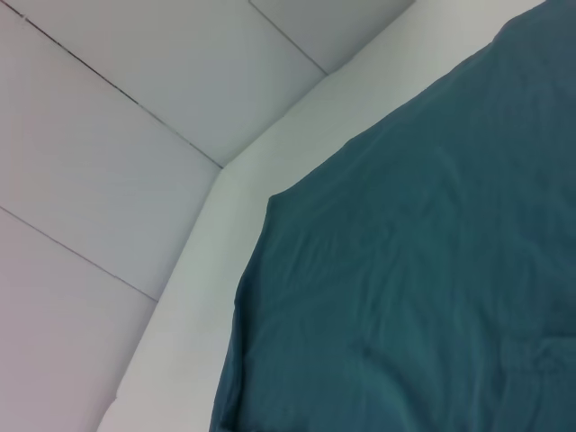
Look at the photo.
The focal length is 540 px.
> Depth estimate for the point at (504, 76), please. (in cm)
53.1 cm
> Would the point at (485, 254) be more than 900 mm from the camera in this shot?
Nope
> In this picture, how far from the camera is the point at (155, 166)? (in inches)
47.0 in
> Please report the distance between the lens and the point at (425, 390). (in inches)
14.7 in
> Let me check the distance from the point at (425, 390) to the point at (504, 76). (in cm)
31.9 cm
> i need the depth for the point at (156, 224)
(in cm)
115.2 cm
